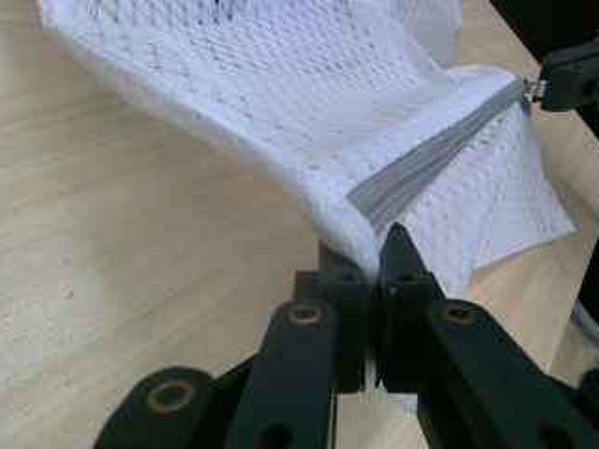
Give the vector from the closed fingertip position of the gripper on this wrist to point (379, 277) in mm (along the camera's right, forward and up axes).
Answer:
(1, -28, -4)

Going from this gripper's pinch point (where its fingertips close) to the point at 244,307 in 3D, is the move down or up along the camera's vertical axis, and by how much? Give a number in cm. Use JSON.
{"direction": "down", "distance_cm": 2.3}

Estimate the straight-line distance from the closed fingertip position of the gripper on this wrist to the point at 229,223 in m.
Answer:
0.07

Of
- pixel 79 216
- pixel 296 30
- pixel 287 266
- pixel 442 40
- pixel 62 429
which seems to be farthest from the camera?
pixel 442 40

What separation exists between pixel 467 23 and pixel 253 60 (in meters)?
0.31

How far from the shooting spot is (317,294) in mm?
85

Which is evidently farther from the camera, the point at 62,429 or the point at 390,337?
the point at 62,429

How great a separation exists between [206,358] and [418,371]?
0.08m

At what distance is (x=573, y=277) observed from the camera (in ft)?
0.94

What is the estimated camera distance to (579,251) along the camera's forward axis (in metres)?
0.31

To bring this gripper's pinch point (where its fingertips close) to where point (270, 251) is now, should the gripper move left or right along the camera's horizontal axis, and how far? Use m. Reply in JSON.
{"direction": "left", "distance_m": 0.027}

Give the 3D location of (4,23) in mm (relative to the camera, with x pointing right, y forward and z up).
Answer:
(-105, 150, 72)

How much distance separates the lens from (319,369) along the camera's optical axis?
5.8cm

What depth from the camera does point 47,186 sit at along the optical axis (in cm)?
13.3

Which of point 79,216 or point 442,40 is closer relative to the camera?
point 79,216

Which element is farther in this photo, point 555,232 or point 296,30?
point 555,232

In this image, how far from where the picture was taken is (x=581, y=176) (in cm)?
39.1

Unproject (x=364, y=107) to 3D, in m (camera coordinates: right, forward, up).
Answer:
(0.035, 0.218, 0.063)

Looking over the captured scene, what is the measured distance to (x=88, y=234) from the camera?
0.13 metres

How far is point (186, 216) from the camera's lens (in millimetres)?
153

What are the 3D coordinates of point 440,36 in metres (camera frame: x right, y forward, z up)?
(0.100, 0.282, 0.133)

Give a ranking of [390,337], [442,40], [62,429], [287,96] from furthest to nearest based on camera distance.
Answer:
1. [442,40]
2. [287,96]
3. [62,429]
4. [390,337]

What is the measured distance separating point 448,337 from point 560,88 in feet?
0.71

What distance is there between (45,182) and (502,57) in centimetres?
44.7

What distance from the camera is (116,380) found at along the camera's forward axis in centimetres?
12.0

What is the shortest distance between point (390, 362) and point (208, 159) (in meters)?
0.12

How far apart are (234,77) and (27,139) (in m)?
0.09
